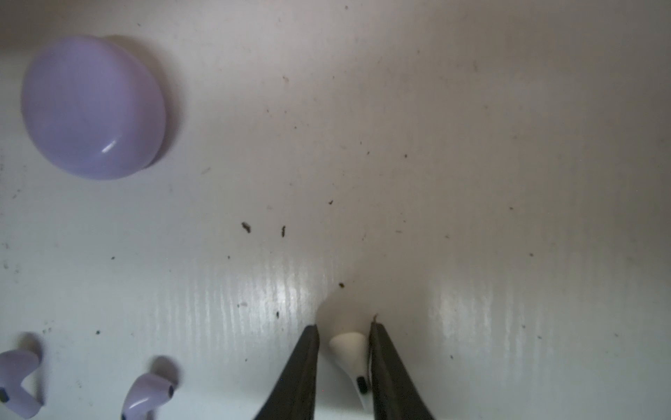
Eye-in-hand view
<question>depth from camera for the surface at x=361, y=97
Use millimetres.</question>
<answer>91mm</answer>
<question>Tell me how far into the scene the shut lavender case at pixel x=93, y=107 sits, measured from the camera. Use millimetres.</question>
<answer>81mm</answer>
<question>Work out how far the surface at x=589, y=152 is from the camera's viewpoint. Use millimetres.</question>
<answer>85mm</answer>
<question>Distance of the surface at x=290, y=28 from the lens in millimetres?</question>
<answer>91mm</answer>
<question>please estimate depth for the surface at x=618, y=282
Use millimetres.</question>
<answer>87mm</answer>
